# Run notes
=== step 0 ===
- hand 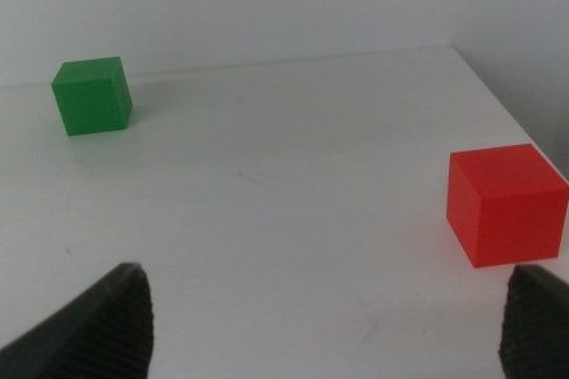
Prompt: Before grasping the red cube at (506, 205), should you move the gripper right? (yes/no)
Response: yes

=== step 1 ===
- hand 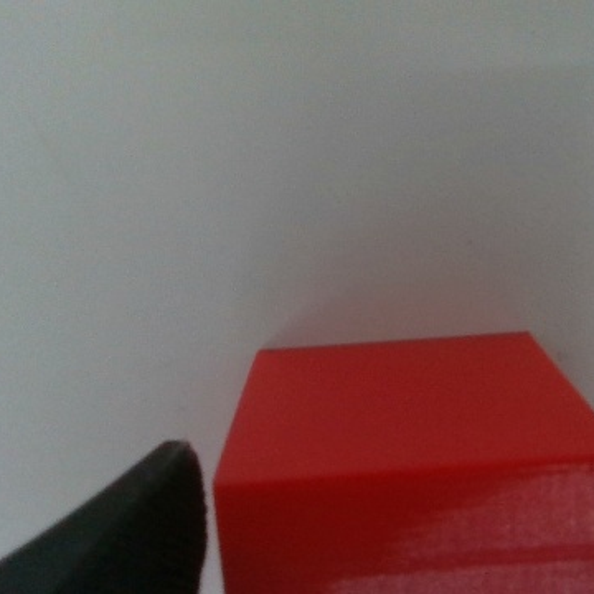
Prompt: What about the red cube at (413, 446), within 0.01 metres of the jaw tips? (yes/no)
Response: no

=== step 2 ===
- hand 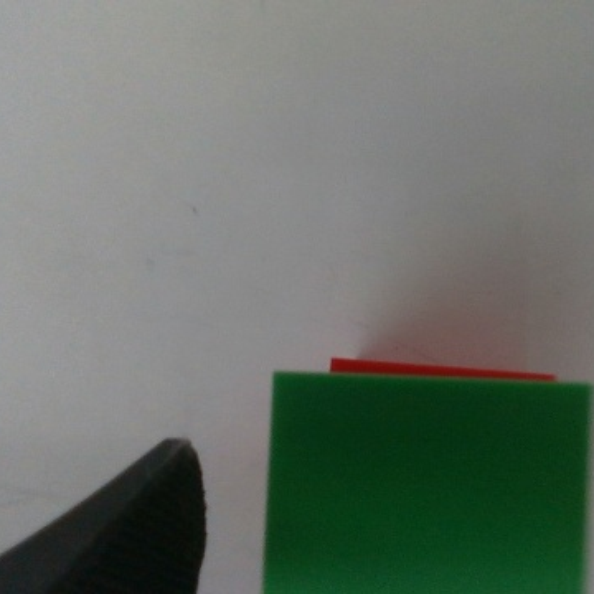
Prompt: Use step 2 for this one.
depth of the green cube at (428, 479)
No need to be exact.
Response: ~0.12 metres

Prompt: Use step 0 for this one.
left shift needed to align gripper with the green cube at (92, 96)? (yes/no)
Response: yes

